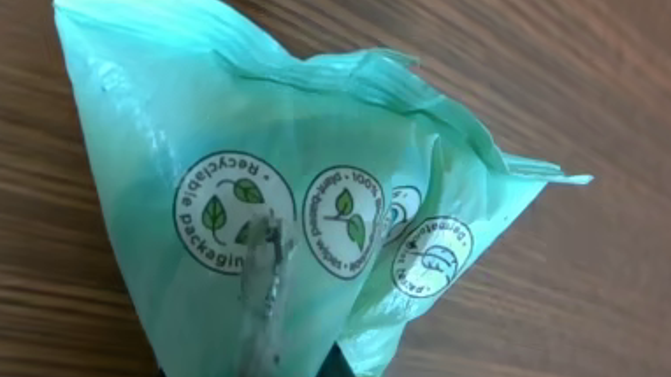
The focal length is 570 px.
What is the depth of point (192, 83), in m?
0.076
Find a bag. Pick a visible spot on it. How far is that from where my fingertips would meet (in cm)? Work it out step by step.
Where the fingertips would meet: at (258, 361), depth ≈ 9.5 cm
Bag: at (243, 135), depth ≈ 7.4 cm
Forward = object depth - fingertip depth = 7.4 - 9.5 = -2.1 cm
Right of the fingertips ≈ -0.2 cm
Down from the fingertips ≈ -3.7 cm
Total distance = √(forward² + right² + down²) = √((-2.1)² + (-0.2)² + (-3.7)²) = 4.3 cm
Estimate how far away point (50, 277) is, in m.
0.101
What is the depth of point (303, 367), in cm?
6.9
